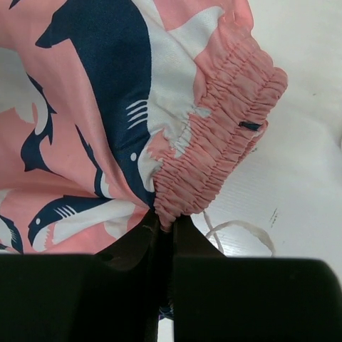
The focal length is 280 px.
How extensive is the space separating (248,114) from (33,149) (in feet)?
0.55

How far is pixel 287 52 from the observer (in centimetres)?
24.9

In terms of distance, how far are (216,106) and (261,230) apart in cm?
21.1

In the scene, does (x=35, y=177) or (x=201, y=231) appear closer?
(x=35, y=177)

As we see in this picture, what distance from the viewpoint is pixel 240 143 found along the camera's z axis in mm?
115

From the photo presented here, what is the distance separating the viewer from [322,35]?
9.71 inches

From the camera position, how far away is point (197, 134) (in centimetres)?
11.8

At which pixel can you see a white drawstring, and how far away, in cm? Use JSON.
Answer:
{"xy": [255, 230], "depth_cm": 28.9}

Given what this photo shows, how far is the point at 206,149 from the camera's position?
0.385ft

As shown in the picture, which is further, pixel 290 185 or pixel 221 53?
pixel 290 185

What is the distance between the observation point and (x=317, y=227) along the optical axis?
0.29 metres

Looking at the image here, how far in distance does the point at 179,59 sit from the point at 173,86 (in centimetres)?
1.2

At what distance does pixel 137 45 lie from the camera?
0.12 m

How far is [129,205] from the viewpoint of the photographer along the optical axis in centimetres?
14.8

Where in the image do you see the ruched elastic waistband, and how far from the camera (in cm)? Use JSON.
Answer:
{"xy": [218, 135], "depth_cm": 11.6}

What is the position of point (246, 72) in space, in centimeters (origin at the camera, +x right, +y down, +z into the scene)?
(3.0, -3.9, 10.8)

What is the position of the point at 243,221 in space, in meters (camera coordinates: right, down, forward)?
(0.076, 0.052, 0.288)

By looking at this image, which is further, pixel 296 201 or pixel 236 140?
pixel 296 201

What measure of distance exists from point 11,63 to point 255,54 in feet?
0.63
